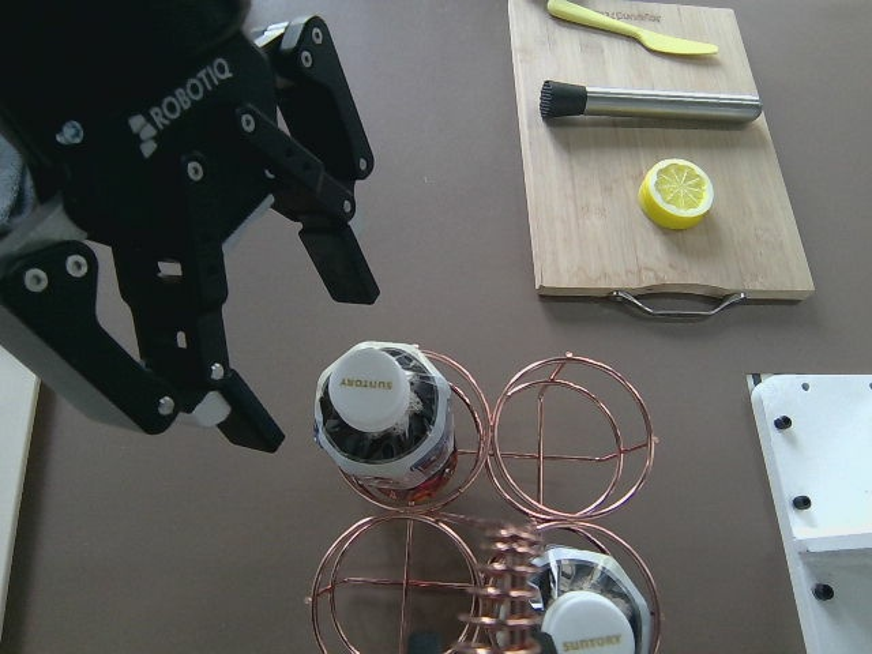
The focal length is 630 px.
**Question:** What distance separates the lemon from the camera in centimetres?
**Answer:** 54.0 cm

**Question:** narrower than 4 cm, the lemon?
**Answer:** no

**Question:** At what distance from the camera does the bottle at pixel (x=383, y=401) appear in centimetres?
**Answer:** 27.9 cm

